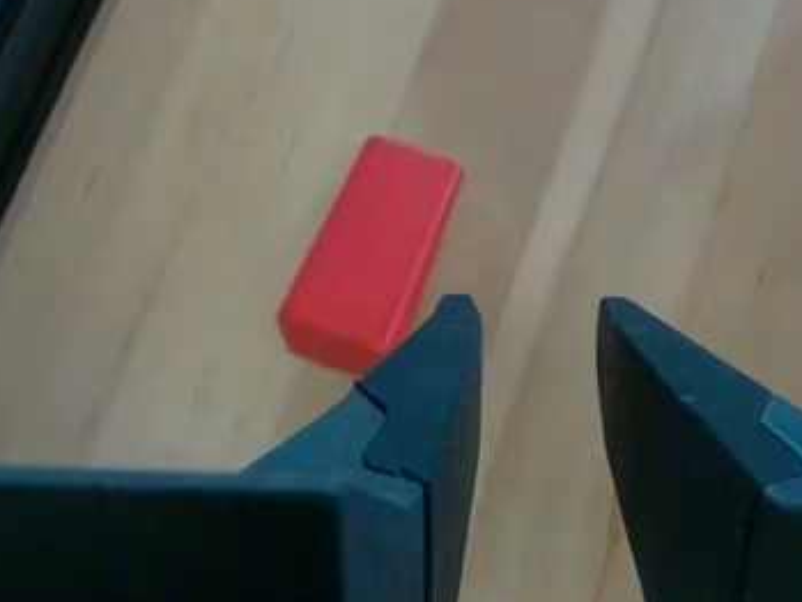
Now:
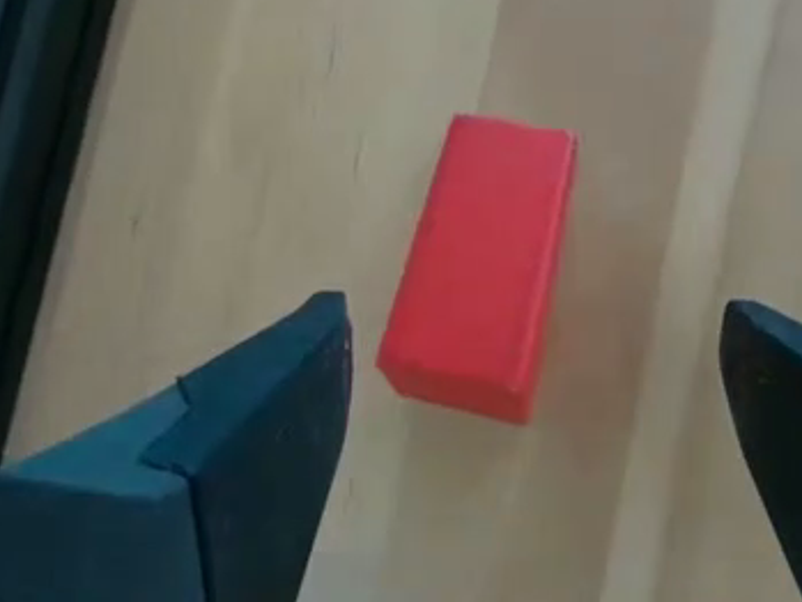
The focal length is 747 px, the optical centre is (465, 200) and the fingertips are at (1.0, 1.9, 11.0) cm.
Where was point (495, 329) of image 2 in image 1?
[374, 303]
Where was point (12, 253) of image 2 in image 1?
out of view
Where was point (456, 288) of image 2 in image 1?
[348, 268]
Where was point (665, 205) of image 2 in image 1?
[524, 226]
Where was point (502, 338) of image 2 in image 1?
[378, 311]
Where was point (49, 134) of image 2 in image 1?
[27, 101]
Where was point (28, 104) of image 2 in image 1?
[15, 72]
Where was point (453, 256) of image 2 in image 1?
[351, 243]
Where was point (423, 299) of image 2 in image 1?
[321, 273]
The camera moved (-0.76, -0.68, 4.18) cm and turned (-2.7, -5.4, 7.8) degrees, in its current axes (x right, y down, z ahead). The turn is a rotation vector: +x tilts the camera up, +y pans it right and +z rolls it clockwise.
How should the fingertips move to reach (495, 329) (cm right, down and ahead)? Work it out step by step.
Same point in image 1: (374, 303)
Lens distortion: small
Corrected for the turn = (374, 303) rotated by (2.7, 5.4, -7.8) degrees = (457, 273)
Shift in y = 273 - 329 = -56 px
Pixels from centre = 273 - 200 = 73 px
Depth = (focal length × move down - pixels from centre × move ahead) / shift = (747 × (-0.68) - 73 × 4.18) / (-56) = (-507.96 - 305.14) / (-56) = -813.1 / (-56) = 14.5 cm
Right of the camera = (x - centre x) × depth / focal length = (495 - 465) × 14.5 / 747 = 0.6 cm
Down from the camera = (y - centre y) × depth / focal length = (329 - 200) × 14.5 / 747 = 2.5 cm
Offset = (right, down, depth) - fingertips = (0.6, 2.5, 14.5) - (1.0, 1.9, 11.0) = (-0.4, 0.6, 3.5) cm
Between the fingers? no
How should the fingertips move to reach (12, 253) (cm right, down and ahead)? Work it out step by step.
Same point in image 1: out of view, so can't triangulate
Depth by eye ≈ 18.0 cm
Right of the camera = (x - centre x) × depth / focal length = (12 - 465) × 18.0 / 747 = -10.9 cm
Down from the camera = (y - centre y) × depth / focal length = (253 - 200) × 18.0 / 747 = 1.3 cm
Offset = (right, down, depth) - fingertips = (-10.9, 1.3, 18.0) - (1.0, 1.9, 11.0) = (-11.9, -0.6, 7.0) cm
Between the fingers? no
